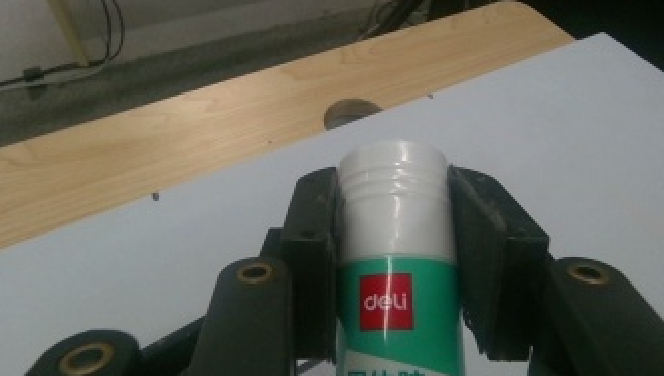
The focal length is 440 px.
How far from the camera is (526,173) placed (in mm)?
282

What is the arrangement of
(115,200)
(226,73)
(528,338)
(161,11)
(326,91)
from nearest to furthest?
(528,338) < (115,200) < (326,91) < (226,73) < (161,11)

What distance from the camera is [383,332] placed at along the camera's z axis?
3.26 inches

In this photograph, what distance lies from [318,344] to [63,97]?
1.455m

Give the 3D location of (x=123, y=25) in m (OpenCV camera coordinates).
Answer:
(-0.707, -0.554, 1.509)

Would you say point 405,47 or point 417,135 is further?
point 405,47

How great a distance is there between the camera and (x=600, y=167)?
0.947ft

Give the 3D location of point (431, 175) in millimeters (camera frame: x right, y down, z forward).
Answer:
(23, -3, 100)

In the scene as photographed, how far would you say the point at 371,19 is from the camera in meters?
1.584

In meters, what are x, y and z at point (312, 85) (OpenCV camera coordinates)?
(-0.015, -0.082, 0.354)

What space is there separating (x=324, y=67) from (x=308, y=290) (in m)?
0.313

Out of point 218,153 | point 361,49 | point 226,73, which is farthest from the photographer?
point 226,73

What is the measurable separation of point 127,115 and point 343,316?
0.949 feet

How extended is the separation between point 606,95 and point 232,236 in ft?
0.999

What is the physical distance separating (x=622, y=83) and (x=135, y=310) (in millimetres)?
387

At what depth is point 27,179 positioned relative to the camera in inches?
11.20

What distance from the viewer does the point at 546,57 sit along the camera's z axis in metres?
0.362

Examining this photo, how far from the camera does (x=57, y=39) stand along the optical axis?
1.449 meters

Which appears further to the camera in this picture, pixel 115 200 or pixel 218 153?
pixel 218 153

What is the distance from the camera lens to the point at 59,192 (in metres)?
0.280

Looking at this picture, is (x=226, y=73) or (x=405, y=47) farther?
(x=226, y=73)

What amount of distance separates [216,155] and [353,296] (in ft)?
0.771

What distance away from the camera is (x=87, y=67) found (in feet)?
4.467
